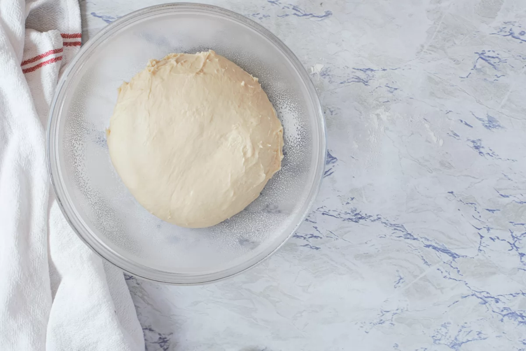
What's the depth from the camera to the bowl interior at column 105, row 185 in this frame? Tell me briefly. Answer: Maybe 54.3 cm.
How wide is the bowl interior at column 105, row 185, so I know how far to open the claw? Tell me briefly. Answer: Probably around 25.9 cm.
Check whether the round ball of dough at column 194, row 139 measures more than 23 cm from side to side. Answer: no
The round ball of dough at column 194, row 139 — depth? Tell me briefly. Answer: About 49.6 cm.
